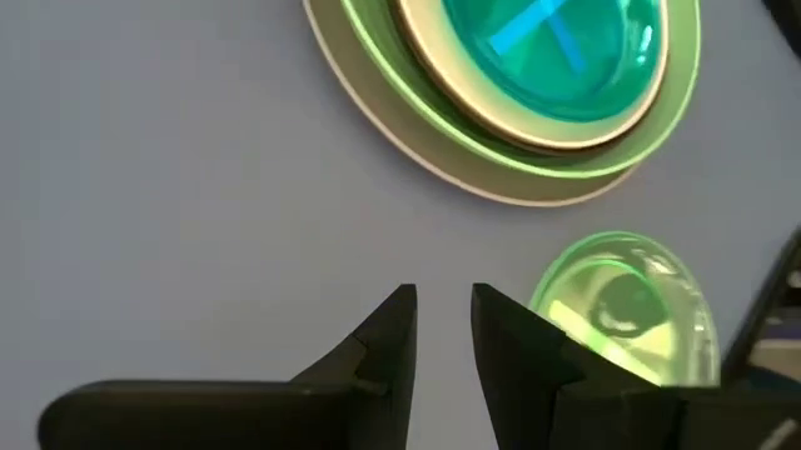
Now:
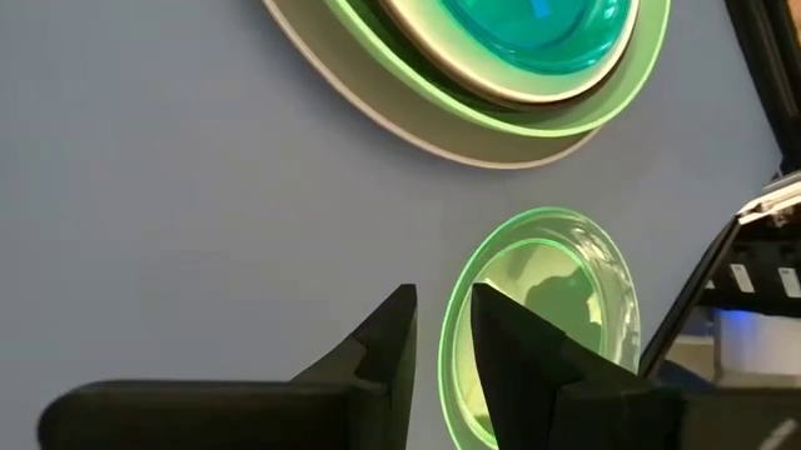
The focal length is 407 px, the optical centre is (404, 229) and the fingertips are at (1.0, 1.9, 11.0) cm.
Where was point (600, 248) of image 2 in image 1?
[662, 264]
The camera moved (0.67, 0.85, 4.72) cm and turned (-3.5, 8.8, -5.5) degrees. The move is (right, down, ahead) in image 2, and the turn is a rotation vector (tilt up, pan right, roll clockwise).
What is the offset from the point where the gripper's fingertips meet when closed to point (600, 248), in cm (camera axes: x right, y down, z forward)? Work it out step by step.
Match in image 1: (662, 264)
Lens distortion: small, but the parallax is too slight for a reliable depth
Depth ≈ 25.3 cm
Right of the camera = (x - centre x) · depth / focal length = (600 - 404) · 25.3 / 407 = 12.2 cm
Down from the camera = (y - centre y) · depth / focal length = (248 - 229) · 25.3 / 407 = 1.2 cm
From the fingertips = (right, down, depth) - fingertips = (12.2, 1.2, 25.3) - (1.0, 1.9, 11.0) = (11.2, -0.7, 14.3) cm
Between the fingers? no
